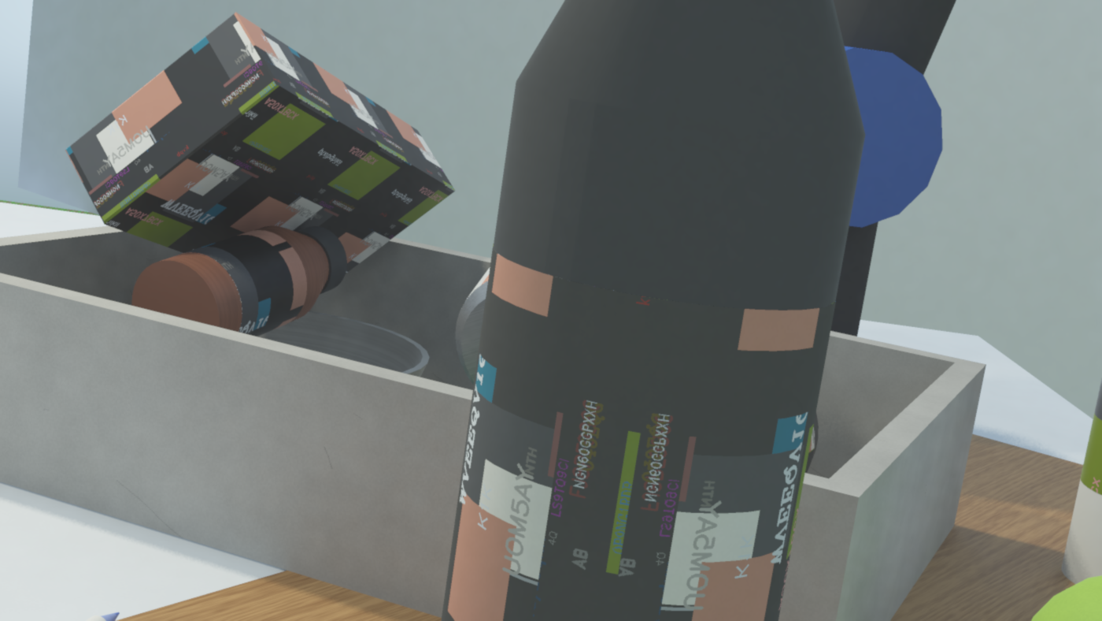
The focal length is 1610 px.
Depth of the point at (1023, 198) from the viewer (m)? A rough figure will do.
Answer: 3.02
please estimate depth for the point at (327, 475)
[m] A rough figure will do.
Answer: 0.55
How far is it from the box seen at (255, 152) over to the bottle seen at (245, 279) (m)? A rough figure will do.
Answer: 0.05
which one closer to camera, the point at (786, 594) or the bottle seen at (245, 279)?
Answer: point at (786, 594)
